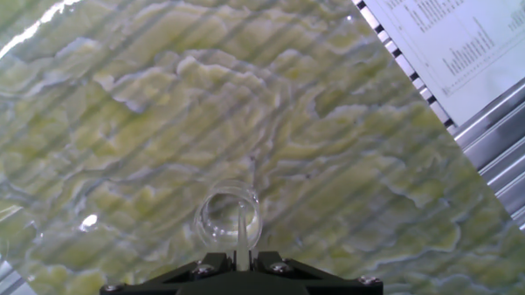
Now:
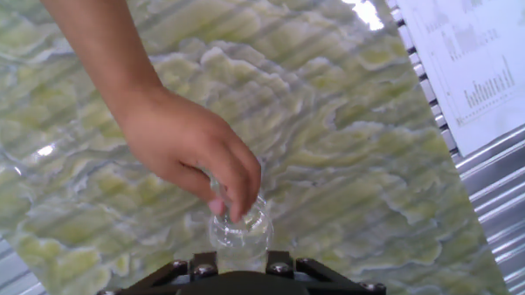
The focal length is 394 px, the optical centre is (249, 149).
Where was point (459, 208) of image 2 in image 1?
[469, 183]
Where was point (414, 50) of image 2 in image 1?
[381, 28]
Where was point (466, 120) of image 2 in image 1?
[453, 89]
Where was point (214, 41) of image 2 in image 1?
[186, 51]
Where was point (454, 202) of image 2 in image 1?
[462, 177]
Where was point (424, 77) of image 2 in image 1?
[398, 52]
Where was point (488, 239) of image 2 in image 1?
[513, 214]
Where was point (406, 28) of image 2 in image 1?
[368, 8]
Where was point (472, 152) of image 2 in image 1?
[468, 121]
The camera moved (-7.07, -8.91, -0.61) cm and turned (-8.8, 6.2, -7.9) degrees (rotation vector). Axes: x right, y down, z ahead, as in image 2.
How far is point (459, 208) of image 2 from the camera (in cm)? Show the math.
In image 1: (469, 183)
Lens distortion: small
With the camera's turn undone = (469, 183) rotated by (8.8, -6.2, 7.9) degrees = (413, 148)
Parallax in y = 148 − 208 = -60 px
Pixels from centre = 148 − 149 = -1 px
Depth = (focal length × move down − pixels from centre × move ahead) ÷ parallax = (394 × (-8.91) − (-1) × (-0.61)) ÷ (-60) = (-3510.54 − 0.61) ÷ (-60) = -3511.15 ÷ (-60) = 58.5 cm
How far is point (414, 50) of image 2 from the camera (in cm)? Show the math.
In image 1: (381, 28)
Lens distortion: small
With the camera's turn undone = (381, 28) rotated by (8.8, -6.2, 7.9) degrees = (361, -19)
Parallax in y = -19 − 50 = -69 px
Pixels from centre = -19 − 149 = -168 px
Depth = (focal length × move down − pixels from centre × move ahead) ÷ parallax = (394 × (-8.91) − (-168) × (-0.61)) ÷ (-69) = (-3510.54 − 102.48) ÷ (-69) = -3613.02 ÷ (-69) = 52.4 cm
